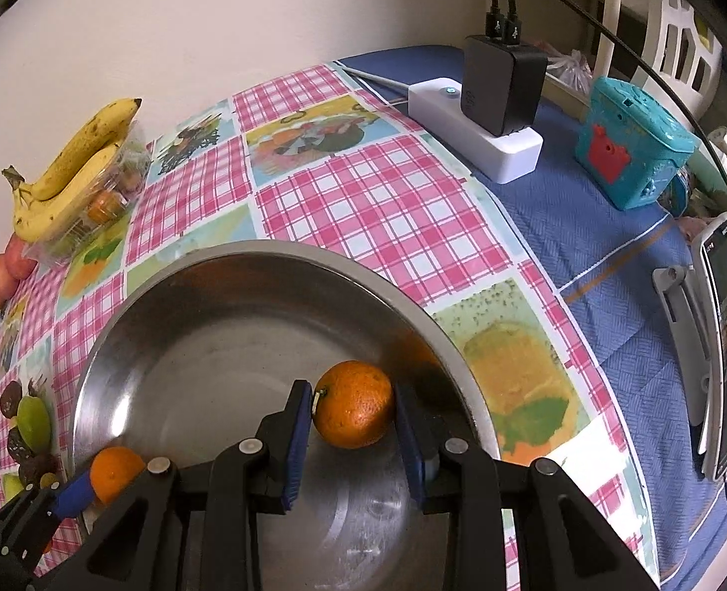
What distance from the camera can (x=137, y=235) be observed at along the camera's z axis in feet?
0.679

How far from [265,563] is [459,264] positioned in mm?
189

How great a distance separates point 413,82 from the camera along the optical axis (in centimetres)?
27.0

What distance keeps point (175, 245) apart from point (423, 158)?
0.185m

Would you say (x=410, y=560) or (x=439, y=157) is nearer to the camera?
(x=410, y=560)

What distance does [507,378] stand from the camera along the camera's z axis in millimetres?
131

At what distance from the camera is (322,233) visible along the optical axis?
0.175 m

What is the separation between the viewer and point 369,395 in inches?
4.01

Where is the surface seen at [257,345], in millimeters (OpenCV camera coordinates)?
(-56, 26, 154)

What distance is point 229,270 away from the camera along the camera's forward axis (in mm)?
149

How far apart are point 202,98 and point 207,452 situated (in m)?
0.403

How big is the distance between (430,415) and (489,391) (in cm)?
5.9

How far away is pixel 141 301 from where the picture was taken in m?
0.144

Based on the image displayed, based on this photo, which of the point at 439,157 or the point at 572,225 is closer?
the point at 572,225

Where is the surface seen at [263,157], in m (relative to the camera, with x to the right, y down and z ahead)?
(-0.079, -0.112, 0.220)

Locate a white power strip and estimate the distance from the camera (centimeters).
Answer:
(500, 157), 17.5 centimeters

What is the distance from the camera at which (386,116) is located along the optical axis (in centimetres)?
22.6

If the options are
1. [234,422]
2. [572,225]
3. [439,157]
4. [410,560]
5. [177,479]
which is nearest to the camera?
[177,479]
